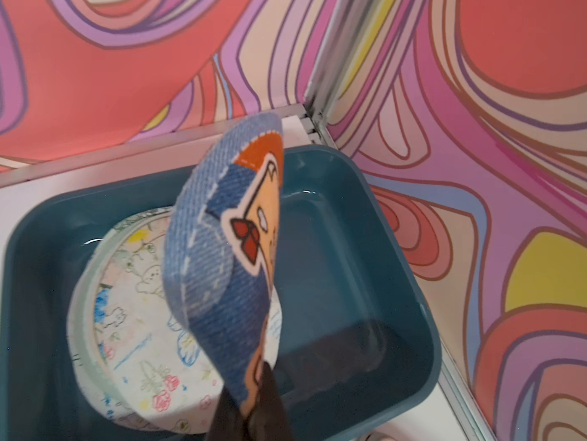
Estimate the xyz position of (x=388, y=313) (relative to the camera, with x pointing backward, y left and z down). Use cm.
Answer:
(-32.0, -9.7, 9.2)

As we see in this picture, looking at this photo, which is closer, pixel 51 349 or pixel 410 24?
pixel 51 349

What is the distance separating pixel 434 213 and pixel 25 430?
1.387 ft

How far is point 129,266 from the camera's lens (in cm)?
25.8

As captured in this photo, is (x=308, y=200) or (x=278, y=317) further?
(x=308, y=200)

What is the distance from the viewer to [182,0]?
26.8 cm

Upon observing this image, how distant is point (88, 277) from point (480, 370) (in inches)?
17.35

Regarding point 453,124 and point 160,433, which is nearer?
point 160,433

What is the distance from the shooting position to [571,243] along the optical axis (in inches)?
9.76

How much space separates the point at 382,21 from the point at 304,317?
1.081 feet

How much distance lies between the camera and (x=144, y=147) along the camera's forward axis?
0.37m

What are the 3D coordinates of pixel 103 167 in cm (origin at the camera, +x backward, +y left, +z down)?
(-33.2, 24.5, -6.3)

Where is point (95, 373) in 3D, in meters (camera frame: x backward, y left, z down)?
(-0.234, 0.180, 0.129)

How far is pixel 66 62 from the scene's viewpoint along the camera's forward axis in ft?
0.85

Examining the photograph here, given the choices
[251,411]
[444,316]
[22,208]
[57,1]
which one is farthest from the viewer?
[444,316]

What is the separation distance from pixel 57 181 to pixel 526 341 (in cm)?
52.5

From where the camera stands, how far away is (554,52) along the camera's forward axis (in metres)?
0.23

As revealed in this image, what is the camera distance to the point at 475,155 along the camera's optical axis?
0.29 meters

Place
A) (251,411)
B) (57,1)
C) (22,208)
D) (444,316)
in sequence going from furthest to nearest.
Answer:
(444,316), (22,208), (57,1), (251,411)

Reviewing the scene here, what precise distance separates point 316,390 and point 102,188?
28.1cm

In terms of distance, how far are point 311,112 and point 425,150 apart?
19.7cm

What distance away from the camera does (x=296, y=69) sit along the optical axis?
16.21 inches

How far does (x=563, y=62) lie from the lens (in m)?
0.22
